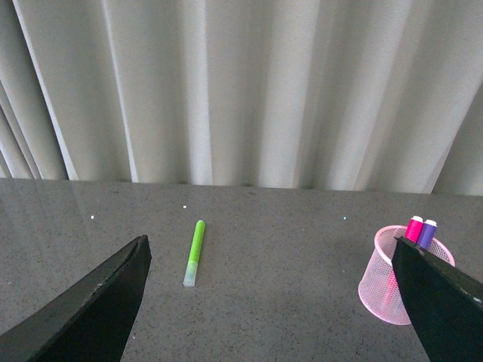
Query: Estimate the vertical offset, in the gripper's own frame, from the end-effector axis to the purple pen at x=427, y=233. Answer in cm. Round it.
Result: down 15 cm
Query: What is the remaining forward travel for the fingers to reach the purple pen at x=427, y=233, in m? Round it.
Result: about 0.19 m
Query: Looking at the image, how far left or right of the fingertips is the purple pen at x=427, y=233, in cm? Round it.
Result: right 21 cm
